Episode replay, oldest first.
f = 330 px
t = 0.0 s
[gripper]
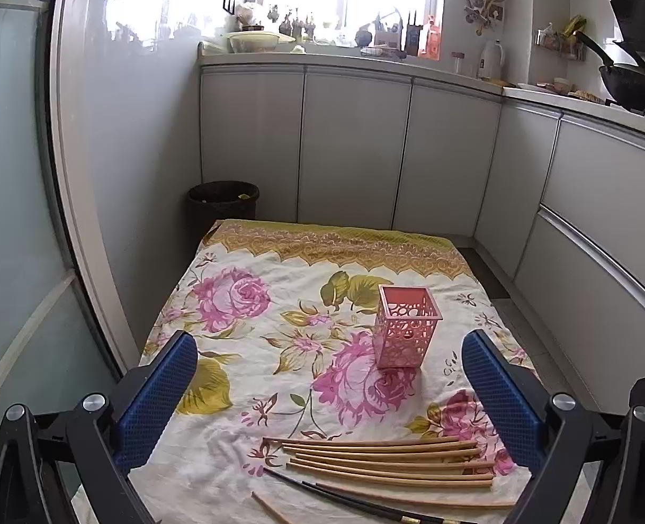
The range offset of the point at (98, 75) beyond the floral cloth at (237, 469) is 0.158 m.
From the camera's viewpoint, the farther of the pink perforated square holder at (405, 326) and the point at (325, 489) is the pink perforated square holder at (405, 326).
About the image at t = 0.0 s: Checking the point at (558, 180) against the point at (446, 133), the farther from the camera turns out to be the point at (446, 133).
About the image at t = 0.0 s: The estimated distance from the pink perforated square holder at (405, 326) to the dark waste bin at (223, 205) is 0.751 m.
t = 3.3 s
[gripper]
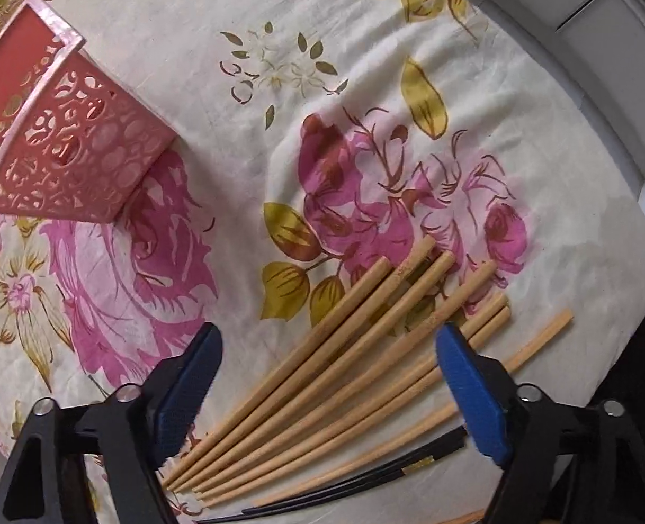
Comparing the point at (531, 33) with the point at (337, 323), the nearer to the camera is the point at (337, 323).
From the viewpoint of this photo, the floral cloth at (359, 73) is 0.158 m away.
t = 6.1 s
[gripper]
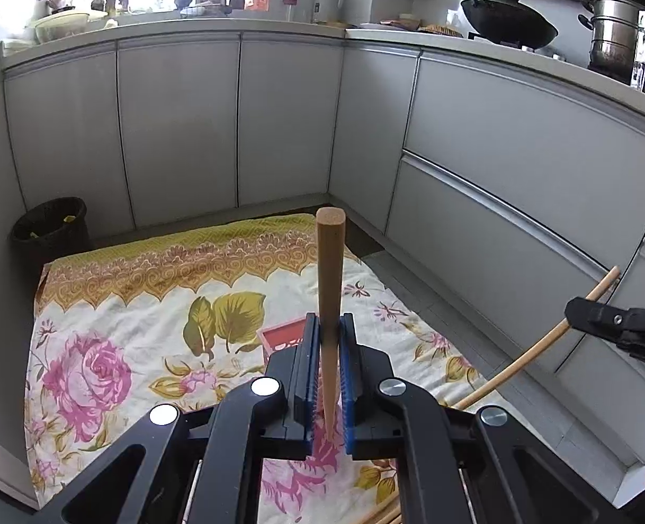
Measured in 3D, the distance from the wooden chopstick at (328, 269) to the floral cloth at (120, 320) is 0.463 m.
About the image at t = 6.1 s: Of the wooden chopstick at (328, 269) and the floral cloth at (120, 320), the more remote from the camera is the floral cloth.
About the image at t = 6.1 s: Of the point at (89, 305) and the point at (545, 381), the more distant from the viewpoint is the point at (545, 381).
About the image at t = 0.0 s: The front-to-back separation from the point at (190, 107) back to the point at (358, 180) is 0.261 m.
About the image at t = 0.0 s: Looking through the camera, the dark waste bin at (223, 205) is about 0.981 m away.
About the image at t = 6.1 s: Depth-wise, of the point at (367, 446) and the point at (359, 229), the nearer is the point at (367, 446).
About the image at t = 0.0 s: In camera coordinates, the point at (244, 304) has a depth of 0.552 m.
